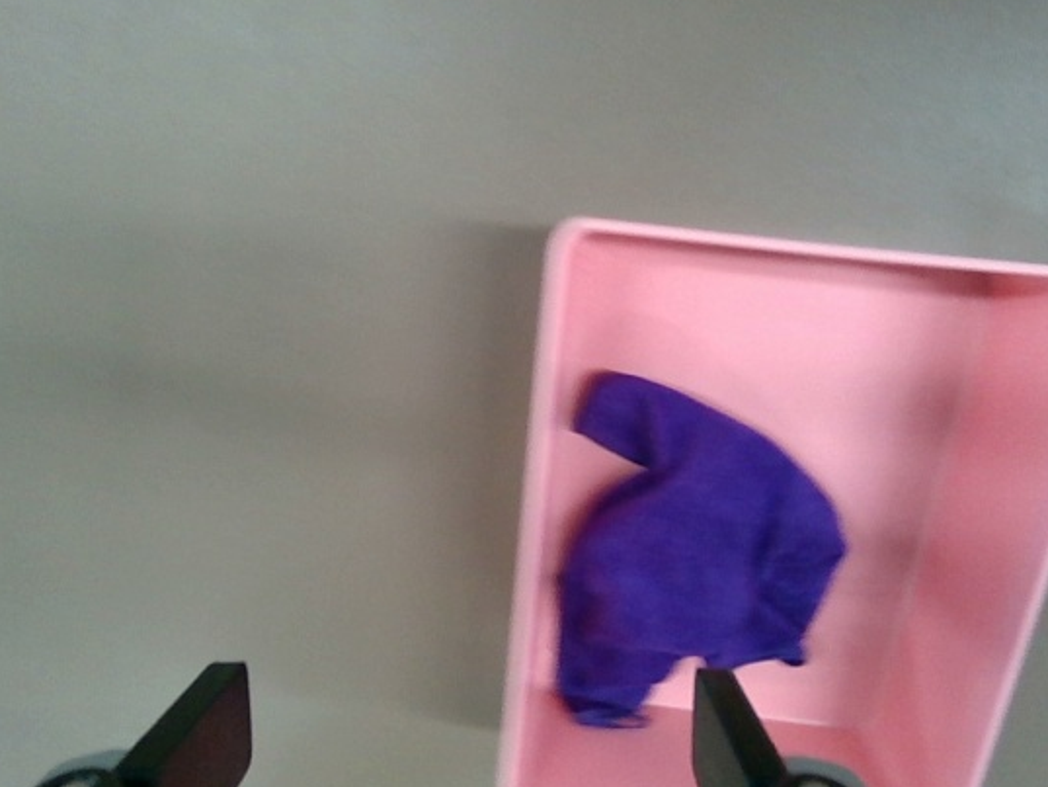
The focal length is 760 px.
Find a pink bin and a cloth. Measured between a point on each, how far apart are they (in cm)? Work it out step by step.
Pink bin: pixel (535, 524), depth ~ 36.1 cm
Cloth: pixel (693, 565), depth ~ 42.4 cm
Gap in the image plane ~ 9.5 cm
Depth gap = 42.4 - 36.1 = 6.3 cm
Straight-line distance = sqrt(gap in the image plane**2 + depth gap**2) = sqrt(9.5**2 + 6.3**2) = 11.4 cm
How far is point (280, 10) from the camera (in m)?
0.389
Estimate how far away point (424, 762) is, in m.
0.528
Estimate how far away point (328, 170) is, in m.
0.412
